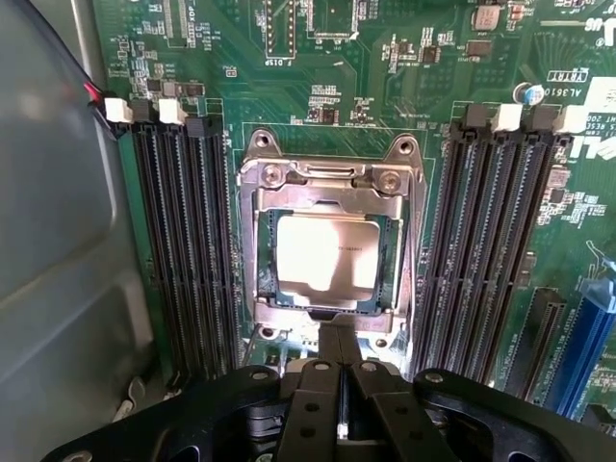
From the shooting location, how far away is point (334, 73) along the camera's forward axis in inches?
5.49

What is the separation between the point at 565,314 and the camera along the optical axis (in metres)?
0.168

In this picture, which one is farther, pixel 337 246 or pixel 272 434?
pixel 337 246

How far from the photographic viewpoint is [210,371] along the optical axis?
206 mm

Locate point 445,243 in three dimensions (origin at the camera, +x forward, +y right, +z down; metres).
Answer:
(0.158, 0.058, 0.003)

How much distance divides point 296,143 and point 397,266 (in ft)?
0.220

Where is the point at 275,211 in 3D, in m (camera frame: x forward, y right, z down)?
(0.160, -0.013, -0.010)

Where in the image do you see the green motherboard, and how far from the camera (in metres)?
(385, 78), 0.138 metres

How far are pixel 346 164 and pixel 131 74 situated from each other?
0.093 m

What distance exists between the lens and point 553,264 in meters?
0.159

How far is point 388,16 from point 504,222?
0.090 meters

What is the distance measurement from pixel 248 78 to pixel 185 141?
1.41 inches

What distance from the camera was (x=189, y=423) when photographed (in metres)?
0.083

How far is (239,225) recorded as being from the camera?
0.557ft

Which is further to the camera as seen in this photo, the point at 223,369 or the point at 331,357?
the point at 223,369

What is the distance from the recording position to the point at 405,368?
0.190 meters

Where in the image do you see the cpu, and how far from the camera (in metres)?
(326, 253), 0.161 metres

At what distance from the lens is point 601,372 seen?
0.587 ft

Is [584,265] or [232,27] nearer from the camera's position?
[232,27]
